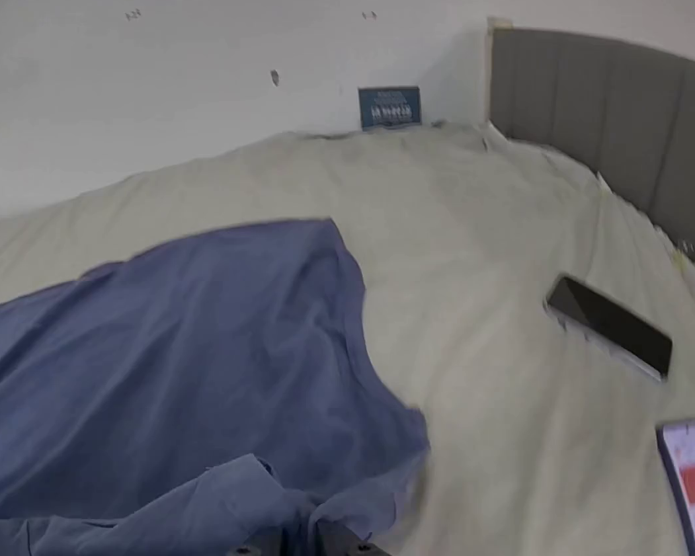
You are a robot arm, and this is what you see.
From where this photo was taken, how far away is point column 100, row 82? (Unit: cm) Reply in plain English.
84.3 centimetres, roughly.

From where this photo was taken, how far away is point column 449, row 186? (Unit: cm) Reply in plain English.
59.2 centimetres, roughly.

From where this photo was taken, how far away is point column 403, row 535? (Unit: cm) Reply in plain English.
19.7 centimetres, roughly.

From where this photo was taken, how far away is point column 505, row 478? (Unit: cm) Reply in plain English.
22.3 centimetres, roughly.

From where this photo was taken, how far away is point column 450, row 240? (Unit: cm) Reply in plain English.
45.6 centimetres, roughly.

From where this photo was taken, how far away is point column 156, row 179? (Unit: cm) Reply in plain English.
84.4 centimetres, roughly.

